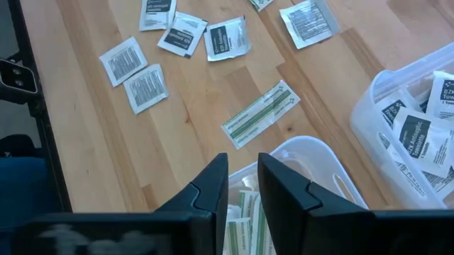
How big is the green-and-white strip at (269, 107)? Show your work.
True span ≈ 9.0 cm
Edges: (229, 138), (292, 90)
Span in pixels = √((292 - 229)² + (138 - 90)²) = 79 px
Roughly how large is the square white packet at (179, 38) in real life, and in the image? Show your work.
True span ≈ 5.5 cm
Edges: (173, 52), (191, 15)
Span in pixels = √((191 - 173)² + (52 - 15)²) = 41 px
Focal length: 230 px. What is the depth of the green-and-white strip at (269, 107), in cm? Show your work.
Depth = focal length × true span / span in pixels = 230 × 9.0 / 79 = 26.2 cm
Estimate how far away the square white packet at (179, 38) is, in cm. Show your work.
Depth = focal length × true span / span in pixels = 230 × 5.5 / 41 = 30.9 cm
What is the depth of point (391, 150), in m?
0.200
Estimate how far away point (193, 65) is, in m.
0.294
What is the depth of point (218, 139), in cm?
26.9
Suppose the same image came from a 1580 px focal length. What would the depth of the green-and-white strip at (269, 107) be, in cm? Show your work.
Depth = focal length × true span / span in pixels = 1580 × 9.0 / 79 = 180.0 cm
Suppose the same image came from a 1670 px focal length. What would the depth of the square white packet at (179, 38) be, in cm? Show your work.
Depth = focal length × true span / span in pixels = 1670 × 5.5 / 41 = 224.0 cm
